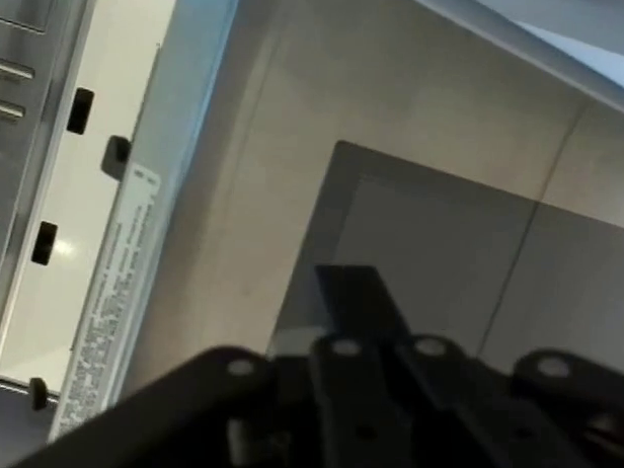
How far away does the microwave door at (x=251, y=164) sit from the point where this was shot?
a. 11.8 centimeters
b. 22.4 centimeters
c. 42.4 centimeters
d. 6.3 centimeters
b. 22.4 centimeters
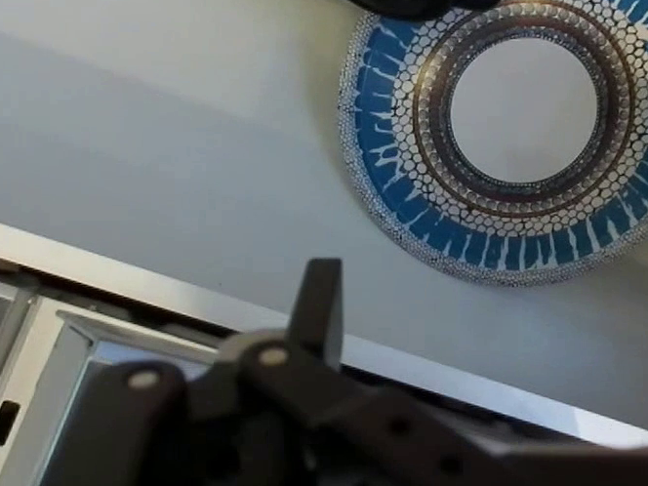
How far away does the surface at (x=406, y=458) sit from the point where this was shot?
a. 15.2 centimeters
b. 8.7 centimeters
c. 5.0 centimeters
b. 8.7 centimeters
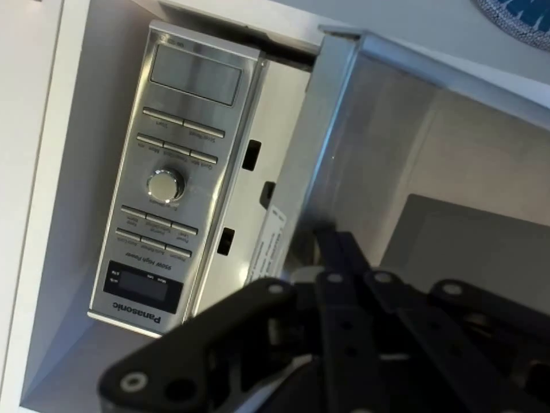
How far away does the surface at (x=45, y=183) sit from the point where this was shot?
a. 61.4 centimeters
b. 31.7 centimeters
b. 31.7 centimeters
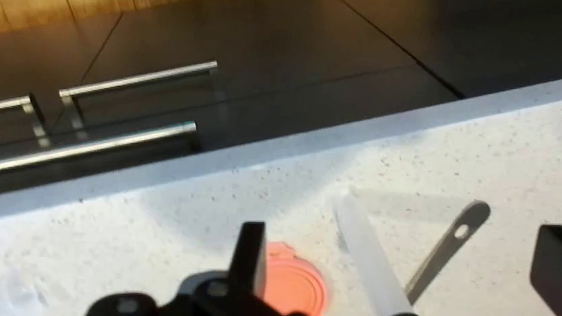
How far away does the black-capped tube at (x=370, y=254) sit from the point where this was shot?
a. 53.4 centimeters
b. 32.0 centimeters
b. 32.0 centimeters
